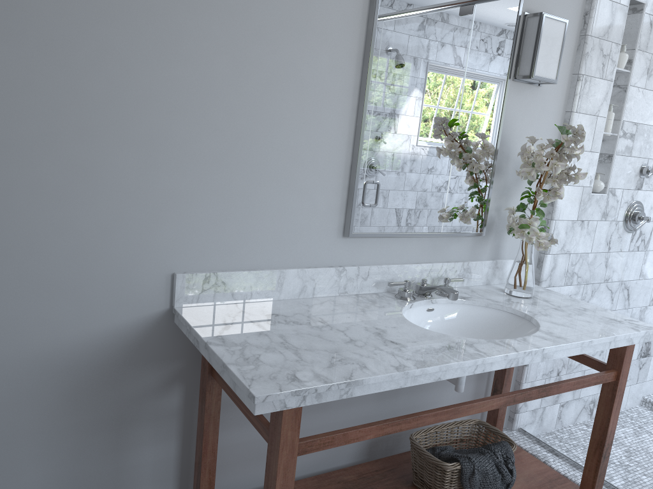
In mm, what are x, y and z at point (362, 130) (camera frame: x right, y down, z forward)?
(125, -397, 1960)

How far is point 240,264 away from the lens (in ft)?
6.13

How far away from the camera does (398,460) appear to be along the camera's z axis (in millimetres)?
2340

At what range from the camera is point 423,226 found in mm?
2207

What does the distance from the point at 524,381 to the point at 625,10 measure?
4648 millimetres

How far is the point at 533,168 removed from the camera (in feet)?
7.05

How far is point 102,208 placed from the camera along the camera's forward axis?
161 centimetres

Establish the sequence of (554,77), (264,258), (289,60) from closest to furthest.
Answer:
(289,60), (264,258), (554,77)

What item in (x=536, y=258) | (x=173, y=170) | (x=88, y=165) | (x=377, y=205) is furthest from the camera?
(x=536, y=258)

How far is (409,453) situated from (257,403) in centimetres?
136

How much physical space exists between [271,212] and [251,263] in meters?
0.19

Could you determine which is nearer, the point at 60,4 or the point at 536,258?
the point at 60,4

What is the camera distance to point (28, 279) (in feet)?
5.08

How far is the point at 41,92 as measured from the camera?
146cm

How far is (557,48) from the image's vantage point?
89.7 inches

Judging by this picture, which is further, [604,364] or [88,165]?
[604,364]

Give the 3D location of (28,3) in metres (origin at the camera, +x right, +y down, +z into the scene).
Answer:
(-0.74, -0.60, 1.41)

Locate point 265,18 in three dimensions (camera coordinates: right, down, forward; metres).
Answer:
(-0.19, -0.69, 1.72)

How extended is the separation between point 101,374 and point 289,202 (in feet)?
2.62

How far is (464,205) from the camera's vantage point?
230cm

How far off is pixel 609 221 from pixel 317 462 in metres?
3.92

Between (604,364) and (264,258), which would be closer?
(264,258)

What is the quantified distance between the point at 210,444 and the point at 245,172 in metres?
0.89
